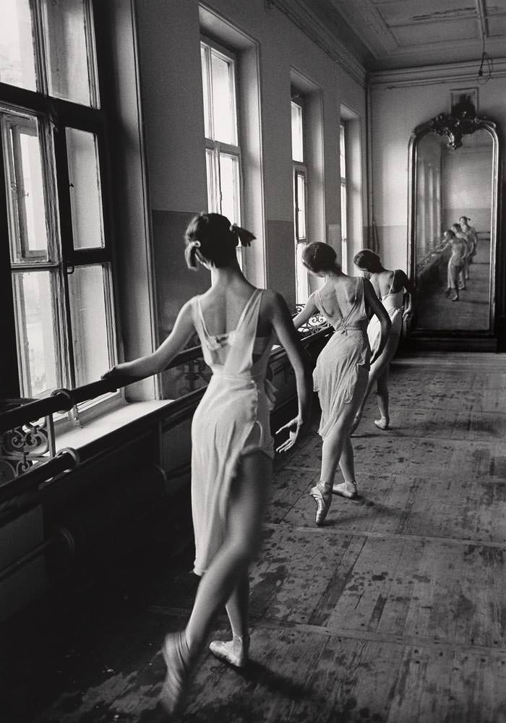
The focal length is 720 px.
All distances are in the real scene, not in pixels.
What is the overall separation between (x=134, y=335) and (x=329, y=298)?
3.65ft

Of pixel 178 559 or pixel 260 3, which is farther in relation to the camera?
pixel 260 3

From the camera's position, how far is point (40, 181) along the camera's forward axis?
325cm

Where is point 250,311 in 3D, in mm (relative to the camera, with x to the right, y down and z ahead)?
(-8, -162, 2311)

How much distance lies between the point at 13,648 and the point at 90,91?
2636 mm

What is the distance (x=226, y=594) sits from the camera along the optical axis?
2266mm

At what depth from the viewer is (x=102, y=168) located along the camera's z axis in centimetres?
366

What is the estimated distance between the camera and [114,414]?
12.5 ft

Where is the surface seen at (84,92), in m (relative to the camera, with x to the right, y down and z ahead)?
(-0.85, -1.36, 3.62)

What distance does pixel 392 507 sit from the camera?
13.9ft

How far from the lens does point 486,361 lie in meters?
9.22

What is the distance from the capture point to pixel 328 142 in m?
7.81

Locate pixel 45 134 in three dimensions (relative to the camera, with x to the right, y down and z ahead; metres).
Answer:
(-0.94, -1.02, 3.23)

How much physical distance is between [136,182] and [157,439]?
1.40m

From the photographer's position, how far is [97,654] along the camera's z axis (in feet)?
8.92

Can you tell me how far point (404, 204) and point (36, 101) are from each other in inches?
303

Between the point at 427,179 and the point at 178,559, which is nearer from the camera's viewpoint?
the point at 178,559

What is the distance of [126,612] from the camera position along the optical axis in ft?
9.99

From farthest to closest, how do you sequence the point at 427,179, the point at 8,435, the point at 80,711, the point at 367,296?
the point at 427,179
the point at 367,296
the point at 8,435
the point at 80,711

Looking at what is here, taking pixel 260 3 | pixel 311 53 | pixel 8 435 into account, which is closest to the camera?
pixel 8 435

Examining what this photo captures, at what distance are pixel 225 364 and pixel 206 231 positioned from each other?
43 centimetres

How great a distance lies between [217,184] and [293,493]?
2.41 m

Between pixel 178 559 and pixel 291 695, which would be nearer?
pixel 291 695
